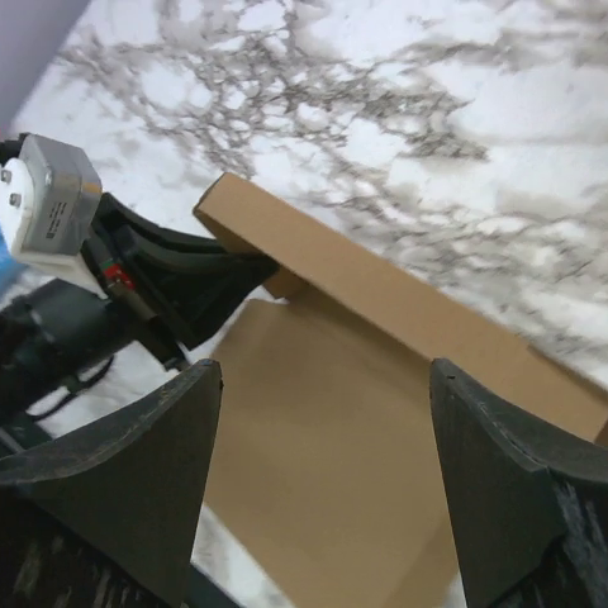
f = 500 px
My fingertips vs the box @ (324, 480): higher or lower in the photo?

higher

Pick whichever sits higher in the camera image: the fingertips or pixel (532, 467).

the fingertips

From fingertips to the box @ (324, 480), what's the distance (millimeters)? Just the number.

229

